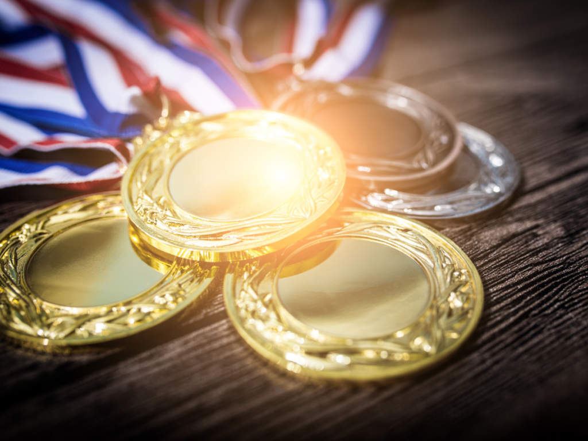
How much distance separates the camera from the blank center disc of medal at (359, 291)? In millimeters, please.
Approx. 151 millimeters
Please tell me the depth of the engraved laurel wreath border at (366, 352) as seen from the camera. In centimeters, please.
Approx. 13.7 centimeters
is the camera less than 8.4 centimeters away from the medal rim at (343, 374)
No
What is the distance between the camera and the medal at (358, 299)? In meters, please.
Approx. 0.150 meters
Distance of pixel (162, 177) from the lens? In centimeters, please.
Approx. 17.8 centimeters
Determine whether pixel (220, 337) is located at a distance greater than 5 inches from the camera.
Yes
